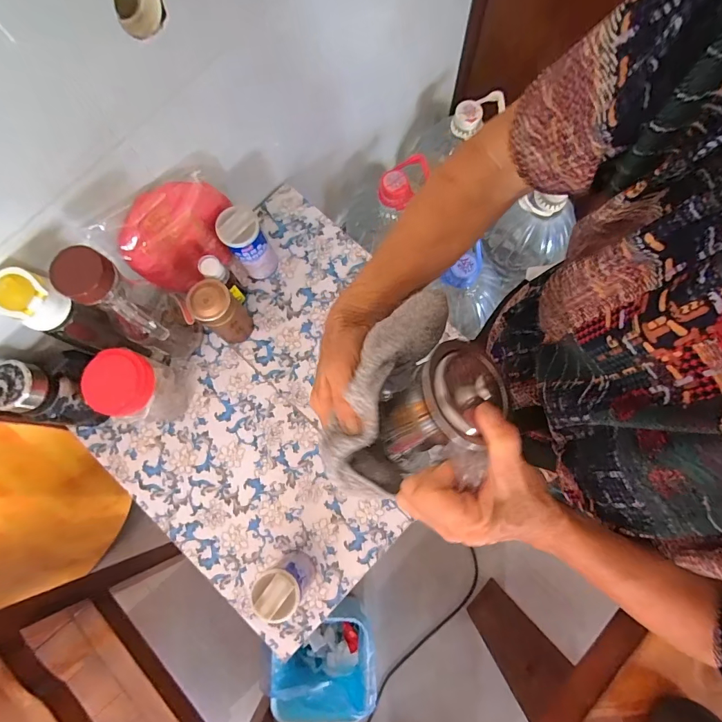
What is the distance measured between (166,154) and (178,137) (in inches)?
1.18

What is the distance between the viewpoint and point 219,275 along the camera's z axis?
651 millimetres

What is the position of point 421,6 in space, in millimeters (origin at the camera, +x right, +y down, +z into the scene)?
(115, -642, 801)

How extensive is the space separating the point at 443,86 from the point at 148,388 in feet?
3.094

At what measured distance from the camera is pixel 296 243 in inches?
30.00

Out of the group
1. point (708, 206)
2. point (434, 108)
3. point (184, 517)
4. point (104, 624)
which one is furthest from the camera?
point (434, 108)

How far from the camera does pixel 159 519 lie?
2.147 feet

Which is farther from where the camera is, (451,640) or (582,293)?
(451,640)

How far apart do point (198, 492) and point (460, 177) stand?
60.7 centimetres

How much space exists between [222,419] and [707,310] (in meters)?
0.656

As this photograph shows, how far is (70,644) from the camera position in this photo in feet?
2.401

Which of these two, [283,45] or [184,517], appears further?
[184,517]

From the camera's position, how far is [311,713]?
839mm

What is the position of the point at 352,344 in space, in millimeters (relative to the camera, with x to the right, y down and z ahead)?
(-6, -11, 319)

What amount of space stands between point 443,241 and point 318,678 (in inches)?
42.79

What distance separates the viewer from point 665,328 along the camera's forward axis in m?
0.209

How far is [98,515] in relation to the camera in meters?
0.970

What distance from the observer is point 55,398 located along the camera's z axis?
0.609m

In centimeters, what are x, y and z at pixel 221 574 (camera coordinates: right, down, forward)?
(-22.5, 34.9, 63.0)

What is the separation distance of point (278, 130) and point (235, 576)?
735 mm

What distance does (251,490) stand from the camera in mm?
661

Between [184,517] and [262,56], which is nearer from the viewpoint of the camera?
[262,56]

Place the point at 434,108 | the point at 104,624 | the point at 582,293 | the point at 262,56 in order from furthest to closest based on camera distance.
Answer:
the point at 434,108
the point at 104,624
the point at 262,56
the point at 582,293
